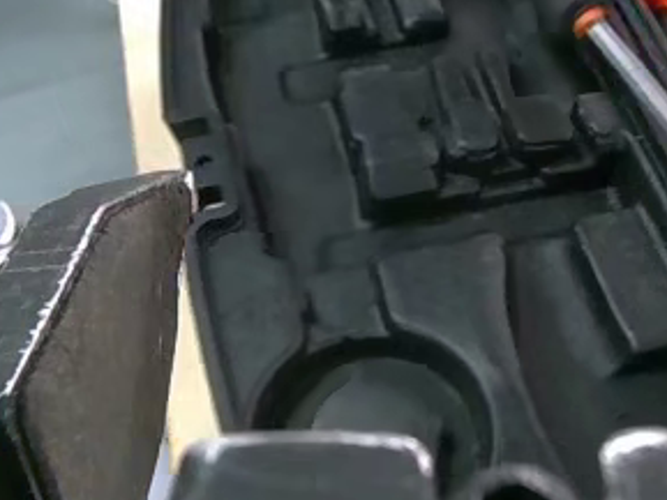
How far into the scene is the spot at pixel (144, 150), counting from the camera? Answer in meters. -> 0.308
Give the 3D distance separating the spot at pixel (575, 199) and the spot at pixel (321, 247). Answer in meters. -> 0.078
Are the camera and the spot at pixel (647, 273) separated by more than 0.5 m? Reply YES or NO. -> NO
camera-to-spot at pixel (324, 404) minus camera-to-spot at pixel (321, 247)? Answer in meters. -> -0.039
